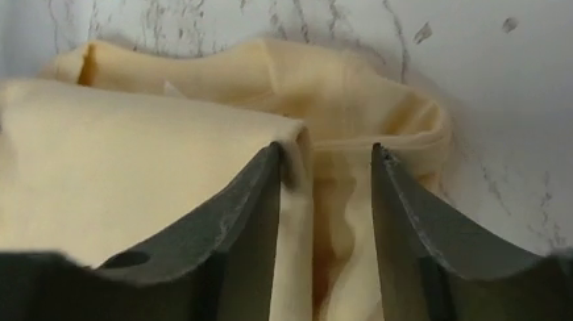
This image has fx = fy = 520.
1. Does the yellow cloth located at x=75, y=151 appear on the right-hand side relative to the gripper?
Nope
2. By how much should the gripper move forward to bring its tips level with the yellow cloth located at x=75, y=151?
About 4.6 centimetres
